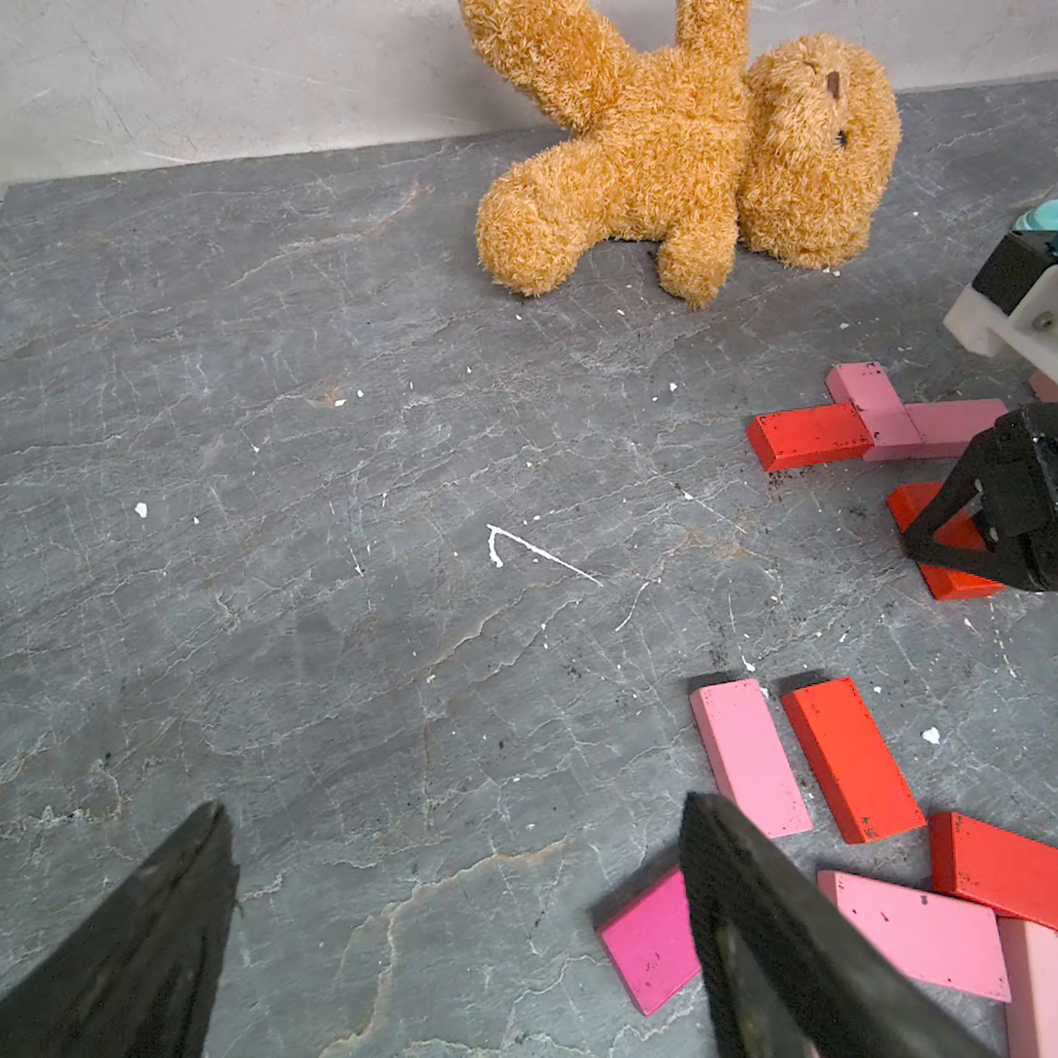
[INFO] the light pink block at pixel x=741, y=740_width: 1.3 inches
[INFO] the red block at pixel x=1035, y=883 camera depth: 9.2 inches
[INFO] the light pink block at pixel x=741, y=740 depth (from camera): 10.3 inches
